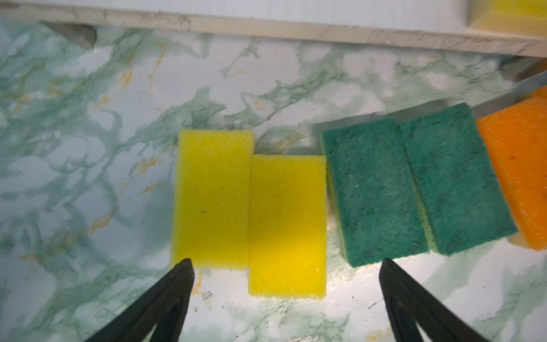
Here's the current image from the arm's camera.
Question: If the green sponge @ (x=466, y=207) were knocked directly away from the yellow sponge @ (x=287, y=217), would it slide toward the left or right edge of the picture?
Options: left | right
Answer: right

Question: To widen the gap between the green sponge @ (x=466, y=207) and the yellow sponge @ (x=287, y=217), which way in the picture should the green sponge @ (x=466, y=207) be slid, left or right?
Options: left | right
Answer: right

